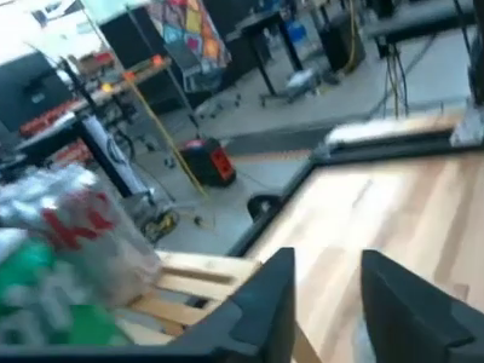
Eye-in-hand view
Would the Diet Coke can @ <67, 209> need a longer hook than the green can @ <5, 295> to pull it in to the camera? Yes.
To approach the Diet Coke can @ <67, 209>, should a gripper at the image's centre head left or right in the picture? Left.
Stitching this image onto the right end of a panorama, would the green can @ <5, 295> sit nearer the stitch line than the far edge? Yes.
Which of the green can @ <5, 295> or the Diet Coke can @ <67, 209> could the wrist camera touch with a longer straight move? The Diet Coke can.
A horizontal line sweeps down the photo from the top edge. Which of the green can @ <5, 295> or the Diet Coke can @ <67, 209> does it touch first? The Diet Coke can.
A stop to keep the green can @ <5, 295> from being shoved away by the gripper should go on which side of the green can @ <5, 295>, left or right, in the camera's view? Left.
